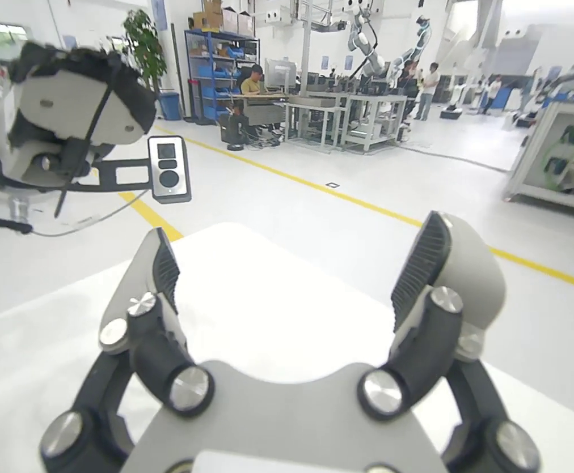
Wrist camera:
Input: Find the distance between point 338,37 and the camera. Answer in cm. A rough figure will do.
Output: Roughly 393 centimeters
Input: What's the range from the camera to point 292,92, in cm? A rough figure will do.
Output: Roughly 393 centimeters
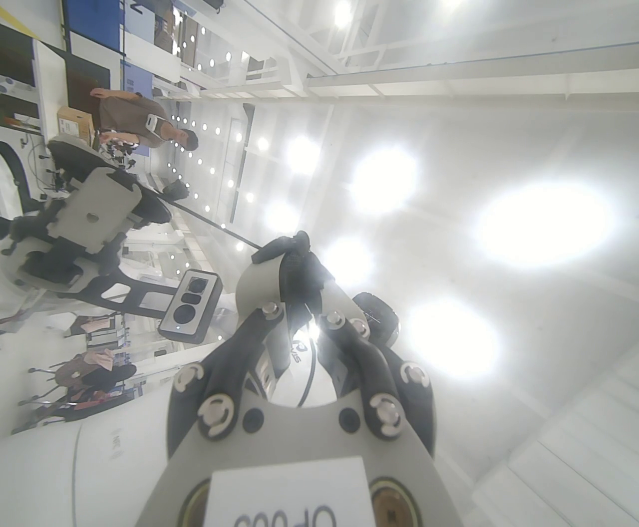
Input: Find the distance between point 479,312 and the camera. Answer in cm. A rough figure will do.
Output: Roughly 213 centimeters
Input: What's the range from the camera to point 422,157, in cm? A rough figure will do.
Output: Roughly 245 centimeters
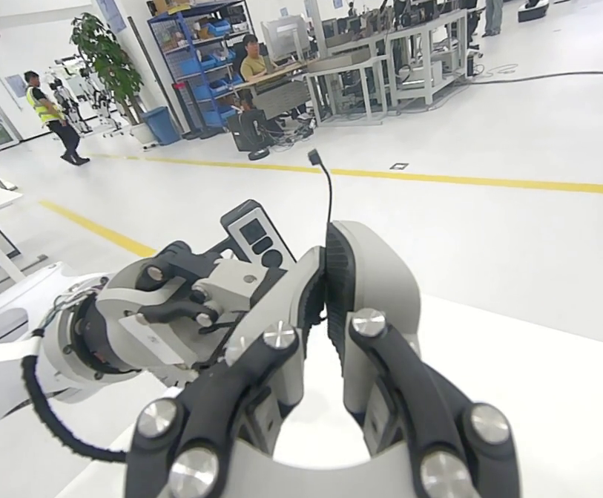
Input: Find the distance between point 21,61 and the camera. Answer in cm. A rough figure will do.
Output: Roughly 579 centimeters
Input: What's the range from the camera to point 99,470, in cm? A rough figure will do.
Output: Roughly 43 centimeters
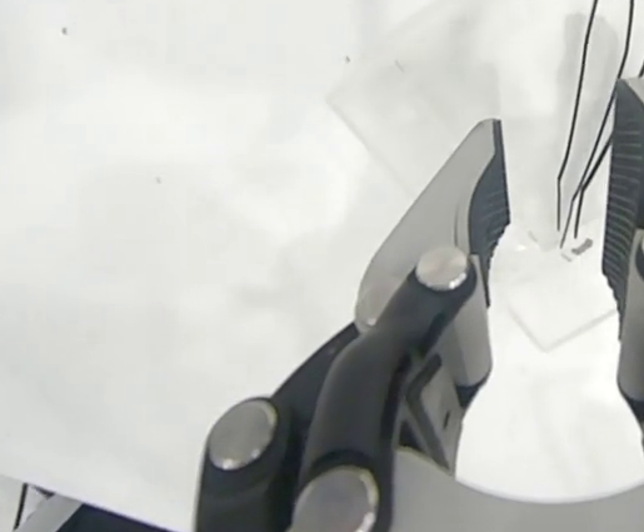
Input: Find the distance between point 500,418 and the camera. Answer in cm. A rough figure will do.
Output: Roughly 23 centimeters
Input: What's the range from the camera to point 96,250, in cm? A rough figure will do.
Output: Roughly 23 centimeters
